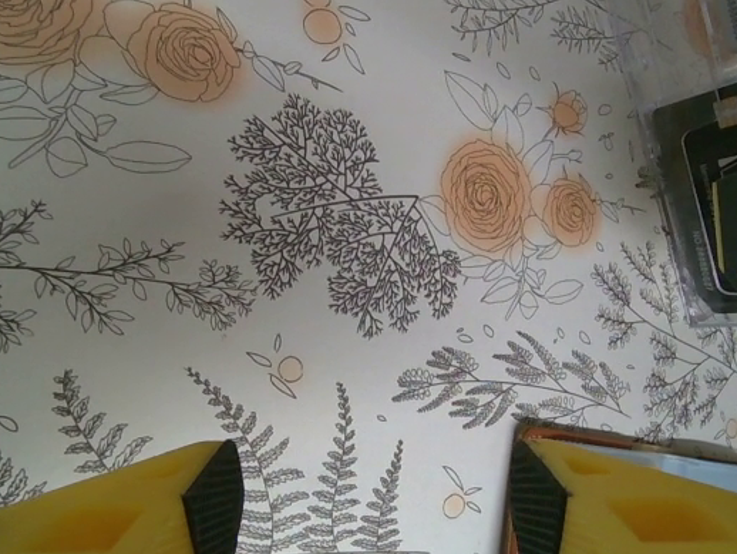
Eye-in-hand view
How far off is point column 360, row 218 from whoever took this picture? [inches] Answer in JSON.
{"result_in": 7}
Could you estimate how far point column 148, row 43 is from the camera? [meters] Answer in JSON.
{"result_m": 0.14}
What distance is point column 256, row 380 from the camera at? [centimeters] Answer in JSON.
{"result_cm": 15}
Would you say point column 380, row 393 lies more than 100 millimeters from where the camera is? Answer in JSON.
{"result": true}
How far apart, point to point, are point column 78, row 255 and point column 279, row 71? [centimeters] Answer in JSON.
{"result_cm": 7}
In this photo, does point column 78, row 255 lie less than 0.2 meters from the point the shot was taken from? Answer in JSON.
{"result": true}
